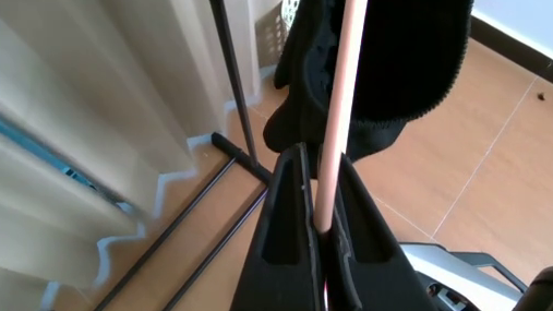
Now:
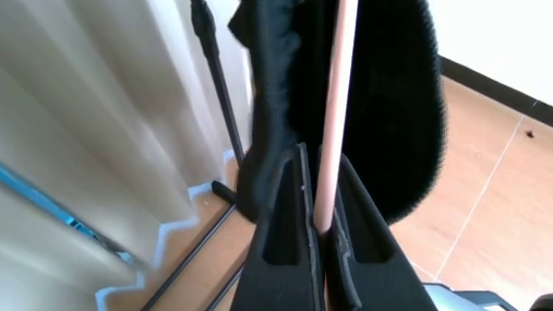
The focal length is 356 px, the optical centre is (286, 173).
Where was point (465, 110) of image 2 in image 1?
[476, 68]
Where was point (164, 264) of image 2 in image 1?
[163, 214]
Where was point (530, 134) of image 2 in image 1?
[541, 97]
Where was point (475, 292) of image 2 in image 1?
[470, 254]
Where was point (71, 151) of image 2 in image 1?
[67, 99]
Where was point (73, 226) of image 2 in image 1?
[70, 176]
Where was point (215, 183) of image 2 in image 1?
[215, 135]
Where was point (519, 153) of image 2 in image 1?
[528, 116]
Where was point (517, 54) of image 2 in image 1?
[539, 9]
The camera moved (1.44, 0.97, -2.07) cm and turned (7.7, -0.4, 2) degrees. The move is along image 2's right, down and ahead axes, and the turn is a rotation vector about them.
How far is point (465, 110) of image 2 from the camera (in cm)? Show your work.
In image 1: (476, 68)
Lens distortion: small
Corrected for the turn = (476, 68) rotated by (-7.7, 0.4, -2) degrees = (470, 112)
Parallax in x = 470 − 465 = 5 px, too small to triangulate
Depth ≈ 148.9 cm
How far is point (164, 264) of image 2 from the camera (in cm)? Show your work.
In image 1: (163, 214)
Lens distortion: small
Corrected for the turn = (163, 214) rotated by (-7.7, 0.4, -2) degrees = (165, 268)
Parallax in y = 268 − 264 = 4 px, too small to triangulate
Depth ≈ 120.7 cm
